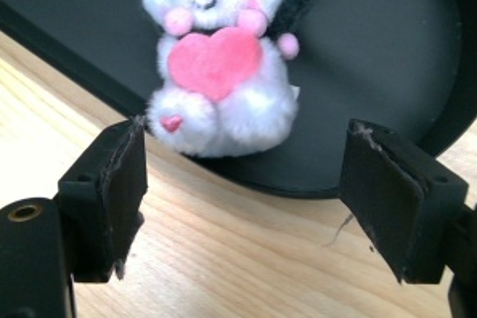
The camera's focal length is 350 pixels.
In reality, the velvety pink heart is 2.9 cm wide.
